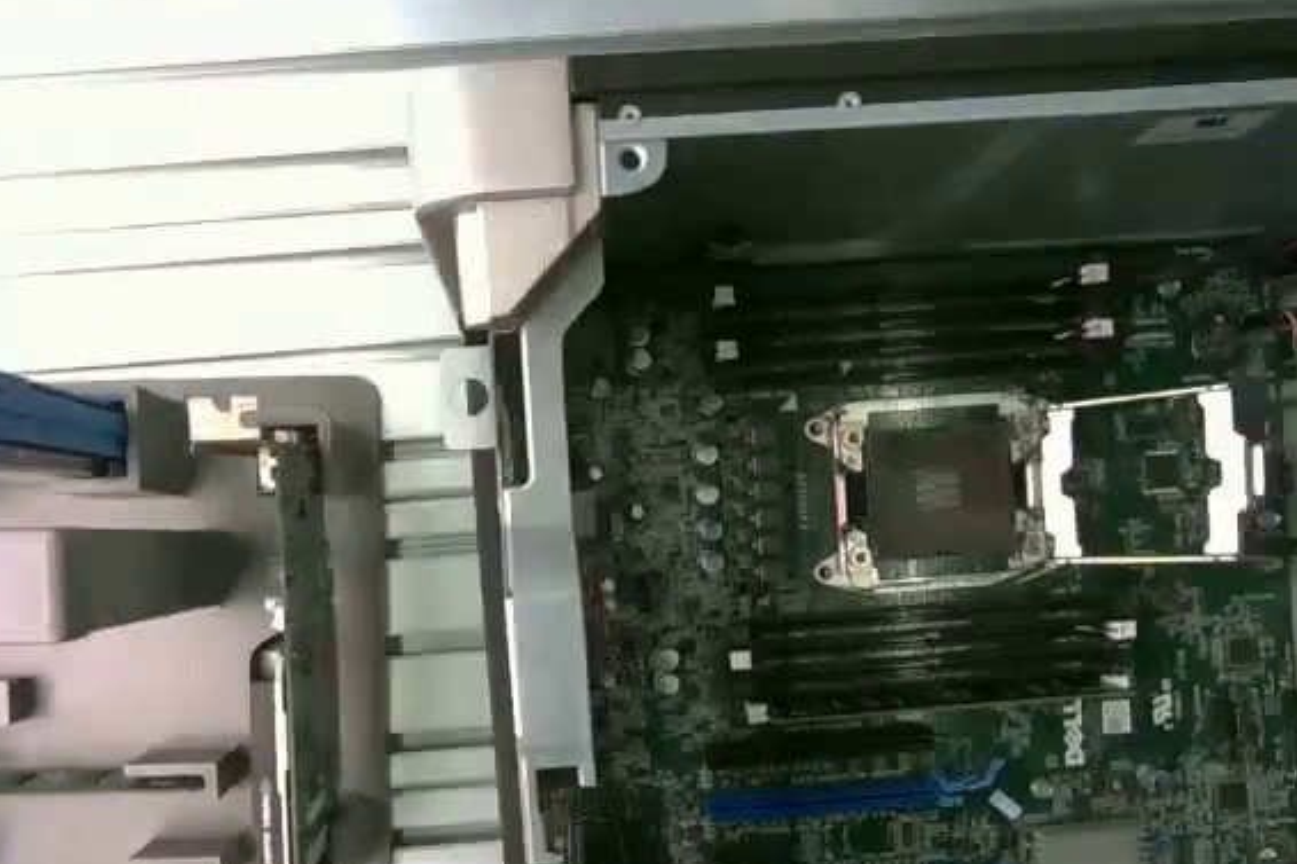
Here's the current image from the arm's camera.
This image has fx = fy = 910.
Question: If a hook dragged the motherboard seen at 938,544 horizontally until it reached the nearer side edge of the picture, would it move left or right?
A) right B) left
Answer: A

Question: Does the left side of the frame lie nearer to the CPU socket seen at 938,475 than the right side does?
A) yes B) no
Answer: B

